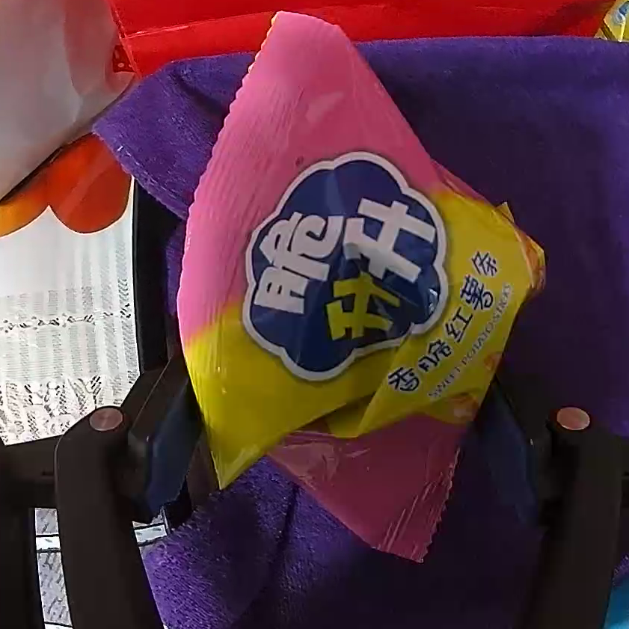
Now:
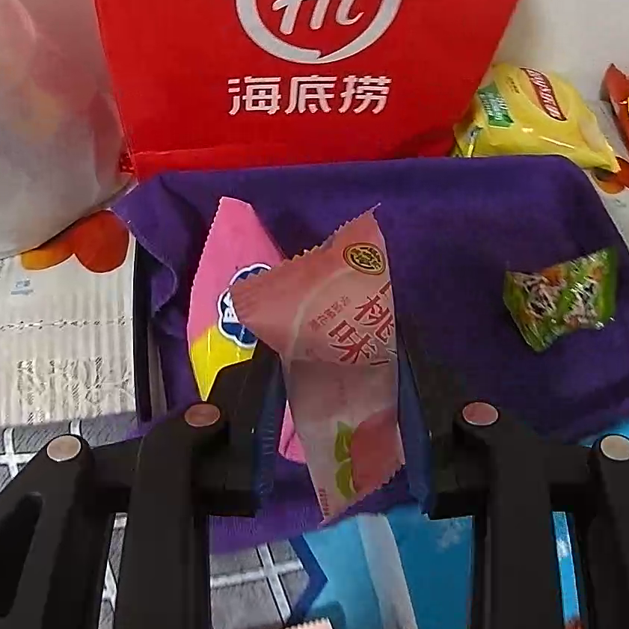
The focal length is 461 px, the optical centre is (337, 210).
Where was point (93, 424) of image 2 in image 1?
hidden
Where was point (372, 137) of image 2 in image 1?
[514, 1]
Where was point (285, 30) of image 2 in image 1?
out of view
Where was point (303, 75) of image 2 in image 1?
out of view
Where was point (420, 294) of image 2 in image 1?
[589, 242]
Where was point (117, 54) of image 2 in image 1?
out of view
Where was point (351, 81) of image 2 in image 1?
out of view
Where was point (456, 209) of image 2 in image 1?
[612, 115]
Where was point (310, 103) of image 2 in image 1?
out of view
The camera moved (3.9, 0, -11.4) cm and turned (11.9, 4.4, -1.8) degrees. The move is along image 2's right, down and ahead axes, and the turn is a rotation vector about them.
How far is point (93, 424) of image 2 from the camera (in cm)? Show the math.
Same point in image 1: hidden, so can't triangulate
Depth: about 20.3 cm
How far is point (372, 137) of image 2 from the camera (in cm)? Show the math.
Same point in image 1: (514, 1)
Lens distortion: too large to triangulate
Depth: about 29.9 cm
